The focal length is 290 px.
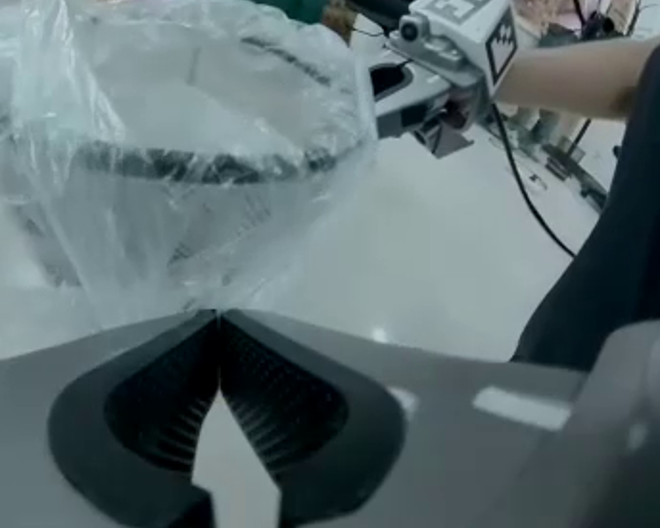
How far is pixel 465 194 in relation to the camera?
82.0 centimetres

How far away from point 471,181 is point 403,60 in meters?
0.764

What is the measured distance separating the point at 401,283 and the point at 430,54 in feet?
1.148

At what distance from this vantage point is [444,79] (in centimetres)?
22.0

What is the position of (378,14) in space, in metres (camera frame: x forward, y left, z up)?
(0.840, -0.250, 0.858)

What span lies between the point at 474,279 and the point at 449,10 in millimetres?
479

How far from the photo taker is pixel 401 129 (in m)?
0.233

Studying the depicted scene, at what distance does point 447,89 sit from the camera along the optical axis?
0.720 feet

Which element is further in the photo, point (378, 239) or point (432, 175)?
point (432, 175)

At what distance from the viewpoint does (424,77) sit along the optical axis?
222mm

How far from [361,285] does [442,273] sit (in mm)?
183

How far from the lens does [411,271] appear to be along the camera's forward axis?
53.1cm

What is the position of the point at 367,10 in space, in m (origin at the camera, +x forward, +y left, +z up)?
(0.845, -0.214, 0.890)

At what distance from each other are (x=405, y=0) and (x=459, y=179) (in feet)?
3.212

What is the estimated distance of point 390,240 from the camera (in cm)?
56.0

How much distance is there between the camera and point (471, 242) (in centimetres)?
66.2

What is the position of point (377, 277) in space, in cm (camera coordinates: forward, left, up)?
(48.7, -7.3, -2.2)

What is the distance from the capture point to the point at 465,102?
23.7 cm

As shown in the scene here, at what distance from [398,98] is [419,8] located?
0.101 m
